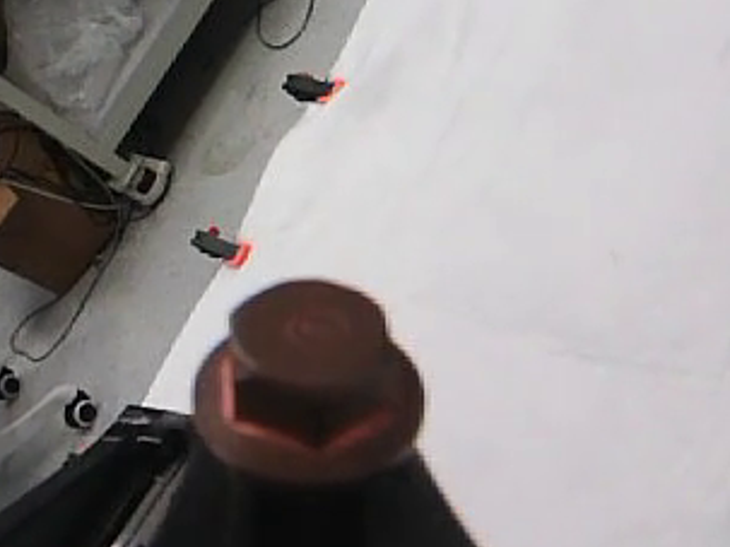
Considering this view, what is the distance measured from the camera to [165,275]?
2509 millimetres

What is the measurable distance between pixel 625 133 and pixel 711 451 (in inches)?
6.99

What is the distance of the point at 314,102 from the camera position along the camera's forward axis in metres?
0.802

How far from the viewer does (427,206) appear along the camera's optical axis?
659 mm

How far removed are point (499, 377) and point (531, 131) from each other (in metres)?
0.145

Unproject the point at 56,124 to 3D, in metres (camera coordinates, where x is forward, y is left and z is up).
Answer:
(2.601, 0.693, 0.334)

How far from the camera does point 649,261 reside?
0.533 meters

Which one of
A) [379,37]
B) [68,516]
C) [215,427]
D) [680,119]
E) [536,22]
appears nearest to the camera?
[215,427]

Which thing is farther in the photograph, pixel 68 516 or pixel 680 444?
pixel 680 444

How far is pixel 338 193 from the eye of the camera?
724mm

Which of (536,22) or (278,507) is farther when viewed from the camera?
(536,22)

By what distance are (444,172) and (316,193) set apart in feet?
0.351

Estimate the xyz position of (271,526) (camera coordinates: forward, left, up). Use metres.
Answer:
(0.102, 0.008, -0.021)

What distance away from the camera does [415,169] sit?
2.243ft

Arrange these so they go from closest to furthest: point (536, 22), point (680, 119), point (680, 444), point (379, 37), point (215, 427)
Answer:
point (215, 427), point (680, 444), point (680, 119), point (536, 22), point (379, 37)

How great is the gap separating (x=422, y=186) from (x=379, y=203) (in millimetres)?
33

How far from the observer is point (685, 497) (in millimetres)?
467

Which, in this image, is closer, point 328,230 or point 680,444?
point 680,444

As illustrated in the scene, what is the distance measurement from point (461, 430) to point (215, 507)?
46.6 cm

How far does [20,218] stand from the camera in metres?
2.621

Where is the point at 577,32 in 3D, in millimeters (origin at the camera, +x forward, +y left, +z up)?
(649, -116, 132)

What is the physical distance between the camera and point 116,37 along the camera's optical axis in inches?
107.60

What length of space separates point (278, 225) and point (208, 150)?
196.4cm
